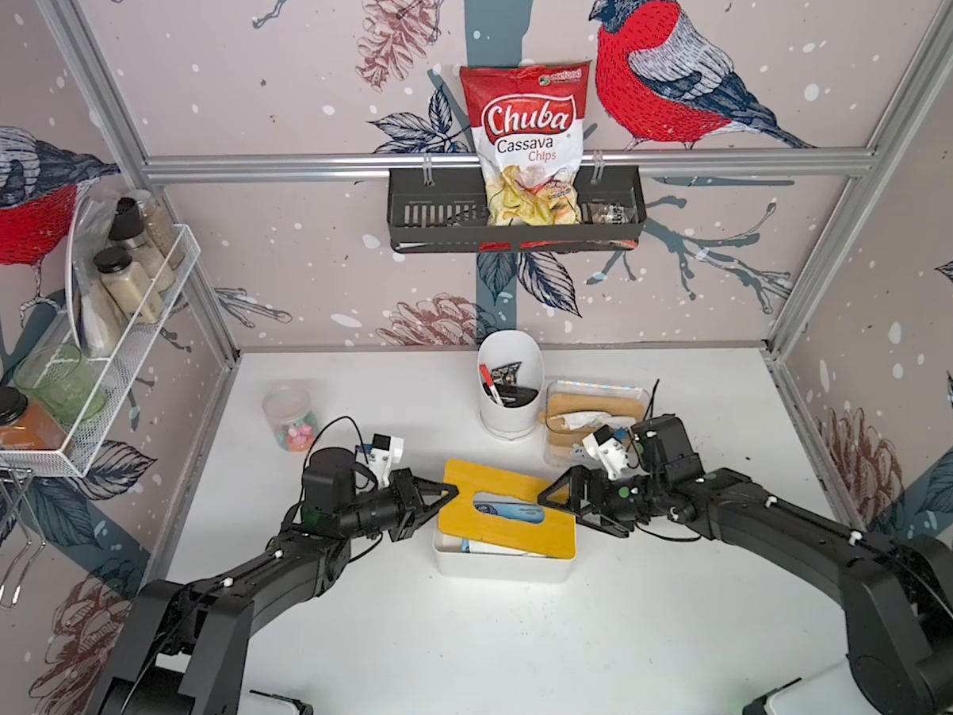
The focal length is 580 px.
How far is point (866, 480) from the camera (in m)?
1.01
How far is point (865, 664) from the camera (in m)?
0.47
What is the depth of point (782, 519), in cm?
56.8
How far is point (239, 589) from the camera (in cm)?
51.0
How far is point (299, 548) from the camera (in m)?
0.66
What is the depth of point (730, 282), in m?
1.19
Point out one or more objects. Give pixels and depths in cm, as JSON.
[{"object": "white pen holder cup", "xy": [510, 363], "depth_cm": 105.3}]
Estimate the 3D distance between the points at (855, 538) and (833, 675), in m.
0.14
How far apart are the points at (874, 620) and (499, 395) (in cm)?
67.2
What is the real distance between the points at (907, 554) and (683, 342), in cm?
85.0
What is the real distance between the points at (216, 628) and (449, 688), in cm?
45.7
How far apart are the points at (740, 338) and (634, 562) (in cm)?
62.2
